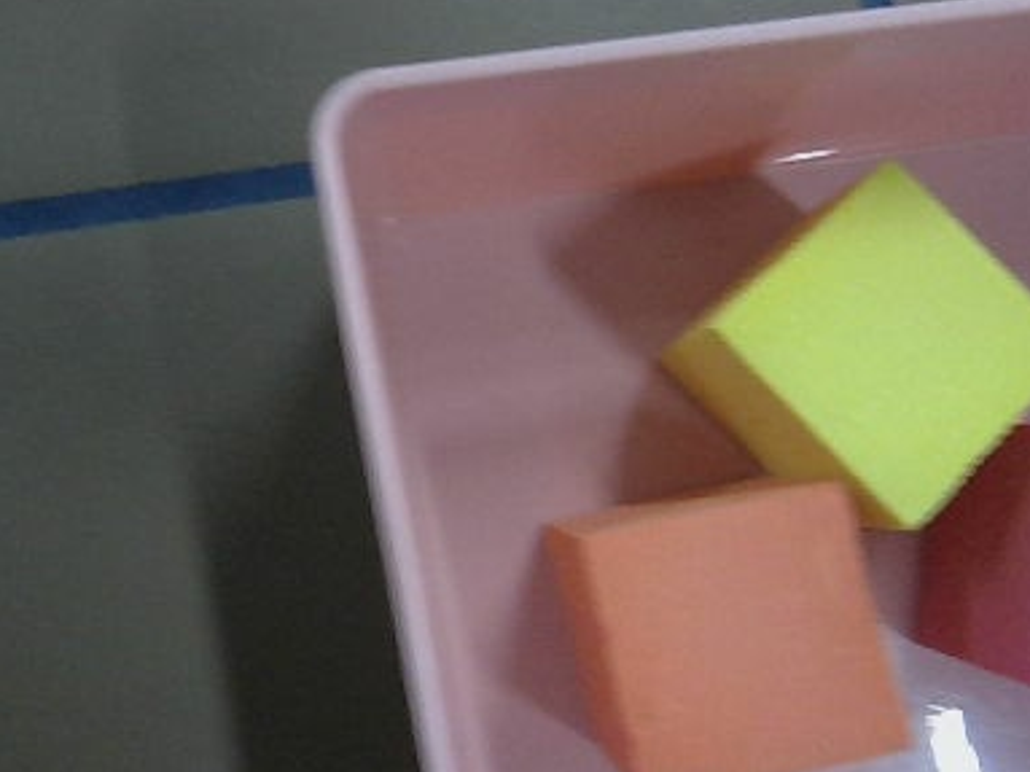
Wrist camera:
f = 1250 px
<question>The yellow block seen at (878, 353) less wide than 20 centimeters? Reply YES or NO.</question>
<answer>YES</answer>
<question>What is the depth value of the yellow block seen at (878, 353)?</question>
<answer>11 inches</answer>
